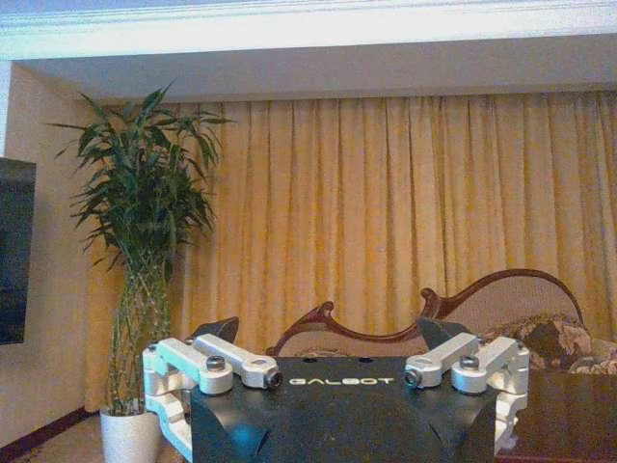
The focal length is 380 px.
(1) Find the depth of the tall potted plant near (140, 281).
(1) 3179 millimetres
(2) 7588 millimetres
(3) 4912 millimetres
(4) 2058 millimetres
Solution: (4) 2058 millimetres
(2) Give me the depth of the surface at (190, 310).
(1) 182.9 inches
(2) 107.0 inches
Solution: (2) 107.0 inches
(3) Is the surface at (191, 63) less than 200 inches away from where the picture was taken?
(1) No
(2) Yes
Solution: (2) Yes
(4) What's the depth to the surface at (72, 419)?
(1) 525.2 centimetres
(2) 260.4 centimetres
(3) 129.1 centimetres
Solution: (2) 260.4 centimetres
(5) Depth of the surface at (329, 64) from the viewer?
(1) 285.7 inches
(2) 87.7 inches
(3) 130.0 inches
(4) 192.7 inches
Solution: (2) 87.7 inches
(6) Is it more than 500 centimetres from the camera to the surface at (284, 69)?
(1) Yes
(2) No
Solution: (2) No
